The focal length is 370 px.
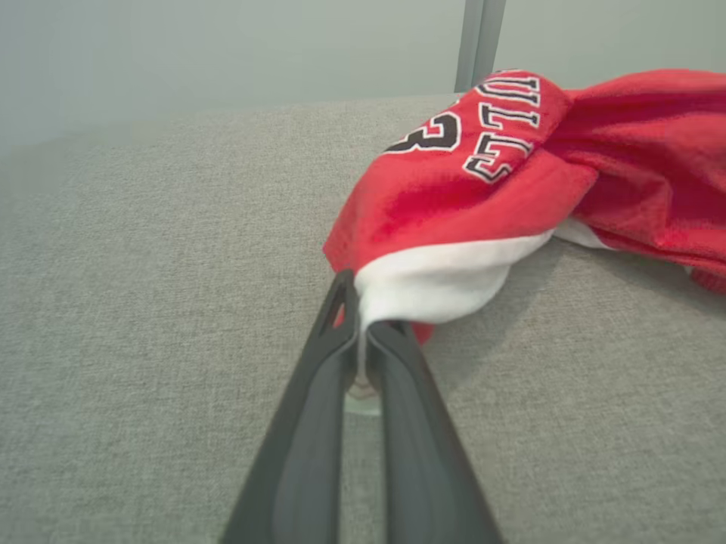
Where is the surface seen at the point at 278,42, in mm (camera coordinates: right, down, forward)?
(-126, -346, 540)

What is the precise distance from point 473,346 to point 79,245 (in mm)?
207

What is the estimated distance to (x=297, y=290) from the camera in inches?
6.65

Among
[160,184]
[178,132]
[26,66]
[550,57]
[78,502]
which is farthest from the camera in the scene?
[550,57]

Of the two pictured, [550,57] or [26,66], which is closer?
[26,66]

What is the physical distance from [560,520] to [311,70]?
628mm

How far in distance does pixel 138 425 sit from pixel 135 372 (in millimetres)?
22

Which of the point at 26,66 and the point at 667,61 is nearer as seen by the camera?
the point at 26,66

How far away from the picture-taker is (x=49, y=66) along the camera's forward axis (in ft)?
1.629

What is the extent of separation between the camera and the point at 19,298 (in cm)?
16.9

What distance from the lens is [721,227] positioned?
6.34 inches

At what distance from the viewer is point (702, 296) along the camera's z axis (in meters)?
0.165

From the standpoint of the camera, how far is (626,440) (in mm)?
127

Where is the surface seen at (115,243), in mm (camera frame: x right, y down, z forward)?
(-133, -15, 193)

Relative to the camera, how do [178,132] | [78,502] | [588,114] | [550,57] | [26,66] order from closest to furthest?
[78,502] < [588,114] < [178,132] < [26,66] < [550,57]

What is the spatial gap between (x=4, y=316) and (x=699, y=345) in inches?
11.95

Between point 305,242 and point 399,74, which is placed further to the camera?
point 399,74

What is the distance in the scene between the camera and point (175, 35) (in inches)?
19.88

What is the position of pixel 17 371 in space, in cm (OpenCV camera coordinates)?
(-14.2, 4.1, 14.3)

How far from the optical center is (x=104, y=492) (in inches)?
4.57

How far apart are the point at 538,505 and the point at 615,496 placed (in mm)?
25

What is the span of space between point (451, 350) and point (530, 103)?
0.104 m

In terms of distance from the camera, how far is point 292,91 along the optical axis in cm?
59.5
